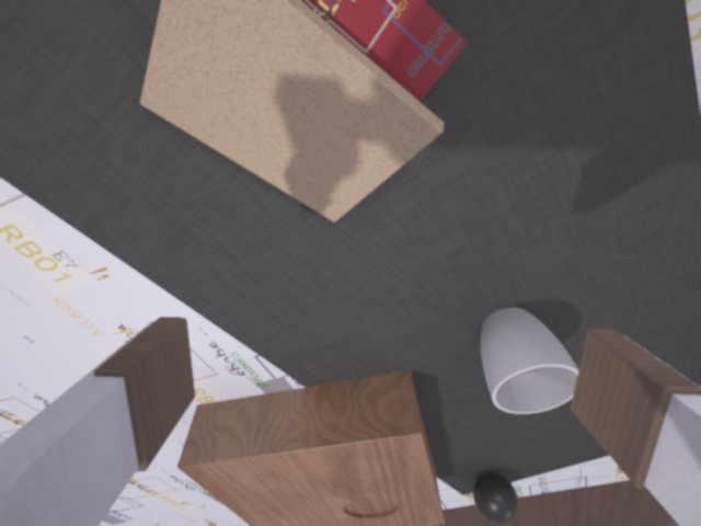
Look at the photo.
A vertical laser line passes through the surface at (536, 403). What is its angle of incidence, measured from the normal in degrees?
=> Approximately 89°.
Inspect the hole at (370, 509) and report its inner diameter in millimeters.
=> Approximately 46 mm.
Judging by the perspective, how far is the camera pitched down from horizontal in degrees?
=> Approximately 51°.
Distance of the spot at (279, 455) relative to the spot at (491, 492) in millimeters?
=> Approximately 232 mm.
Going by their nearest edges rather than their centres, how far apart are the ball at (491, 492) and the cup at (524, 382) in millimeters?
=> Approximately 192 mm.
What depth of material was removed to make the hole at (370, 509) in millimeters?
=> Approximately 4 mm.
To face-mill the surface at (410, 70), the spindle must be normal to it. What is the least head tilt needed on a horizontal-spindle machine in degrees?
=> Approximately 90°.
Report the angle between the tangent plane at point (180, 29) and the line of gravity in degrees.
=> Approximately 69°.
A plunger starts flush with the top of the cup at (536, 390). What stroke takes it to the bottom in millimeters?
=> Approximately 43 mm.
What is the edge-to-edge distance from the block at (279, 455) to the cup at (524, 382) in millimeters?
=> Approximately 51 mm.
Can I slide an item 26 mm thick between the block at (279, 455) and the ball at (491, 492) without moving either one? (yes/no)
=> Yes.
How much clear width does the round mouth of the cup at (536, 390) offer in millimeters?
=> Approximately 45 mm.
